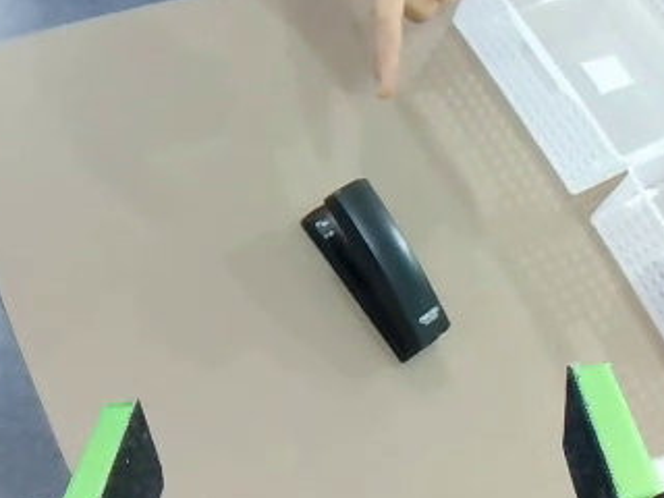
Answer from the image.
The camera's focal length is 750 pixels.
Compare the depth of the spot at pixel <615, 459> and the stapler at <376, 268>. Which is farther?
the stapler at <376, 268>

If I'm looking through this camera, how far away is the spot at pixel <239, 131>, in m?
0.532 m

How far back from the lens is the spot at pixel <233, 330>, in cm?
46.9 cm

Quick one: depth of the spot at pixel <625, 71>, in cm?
69.1 cm

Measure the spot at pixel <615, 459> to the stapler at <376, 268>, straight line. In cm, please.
36.1 cm

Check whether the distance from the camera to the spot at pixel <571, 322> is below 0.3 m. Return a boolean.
false

